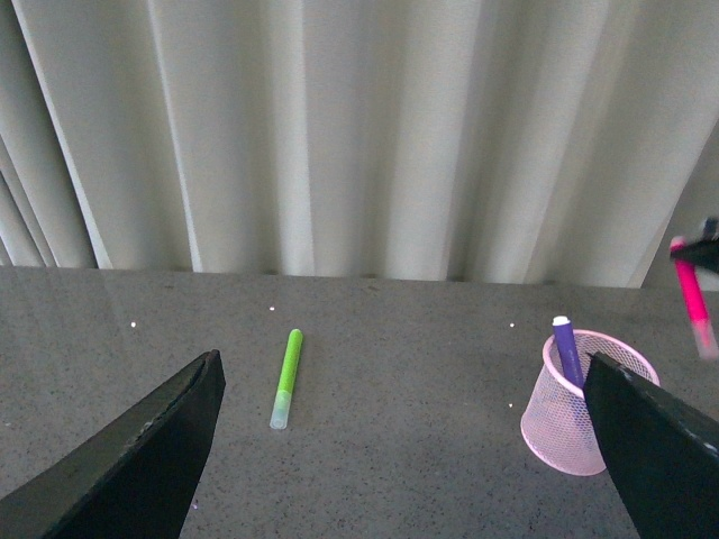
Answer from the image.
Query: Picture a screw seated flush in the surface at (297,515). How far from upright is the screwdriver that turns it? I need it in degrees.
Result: 0 deg.
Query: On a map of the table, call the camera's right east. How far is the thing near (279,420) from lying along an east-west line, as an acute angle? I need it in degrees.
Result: 88 deg.
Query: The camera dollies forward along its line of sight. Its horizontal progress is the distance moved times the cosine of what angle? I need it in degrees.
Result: 31 deg.
